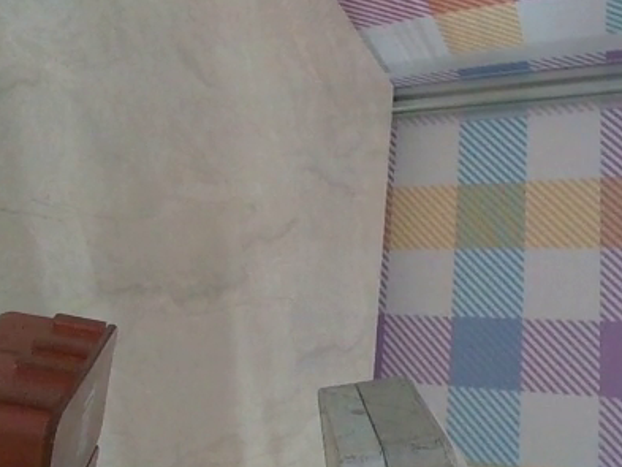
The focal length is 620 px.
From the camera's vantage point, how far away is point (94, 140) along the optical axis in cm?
33.6

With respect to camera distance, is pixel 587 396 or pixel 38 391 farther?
pixel 587 396

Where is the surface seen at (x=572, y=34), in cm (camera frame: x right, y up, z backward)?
(29.4, 22.4, -70.2)

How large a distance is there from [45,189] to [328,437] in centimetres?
23.0

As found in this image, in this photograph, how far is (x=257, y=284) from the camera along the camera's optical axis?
48.8 cm

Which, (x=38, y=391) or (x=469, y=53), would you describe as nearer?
(x=38, y=391)

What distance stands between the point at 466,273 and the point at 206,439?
1.541 feet

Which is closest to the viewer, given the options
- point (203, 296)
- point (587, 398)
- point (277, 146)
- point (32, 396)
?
point (32, 396)

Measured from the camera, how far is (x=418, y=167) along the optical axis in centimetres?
85.3

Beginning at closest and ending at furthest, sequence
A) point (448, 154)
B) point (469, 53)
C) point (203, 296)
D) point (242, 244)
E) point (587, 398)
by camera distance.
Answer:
point (203, 296), point (242, 244), point (587, 398), point (469, 53), point (448, 154)

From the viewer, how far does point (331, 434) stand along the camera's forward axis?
0.124 metres

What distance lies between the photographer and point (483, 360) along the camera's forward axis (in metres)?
0.756

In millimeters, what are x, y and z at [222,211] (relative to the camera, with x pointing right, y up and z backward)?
(-63, 15, -446)

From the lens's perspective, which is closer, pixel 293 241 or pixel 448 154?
pixel 293 241

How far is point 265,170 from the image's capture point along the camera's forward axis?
0.504 metres

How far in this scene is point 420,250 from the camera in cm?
82.3

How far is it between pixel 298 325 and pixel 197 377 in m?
0.156

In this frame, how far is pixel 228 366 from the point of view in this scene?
1.464ft

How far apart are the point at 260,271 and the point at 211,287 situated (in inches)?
2.68

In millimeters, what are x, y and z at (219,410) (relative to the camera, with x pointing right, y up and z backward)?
(-65, -125, -434)

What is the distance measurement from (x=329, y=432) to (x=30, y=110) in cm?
24.1

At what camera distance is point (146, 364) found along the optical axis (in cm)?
36.6

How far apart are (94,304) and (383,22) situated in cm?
50.6
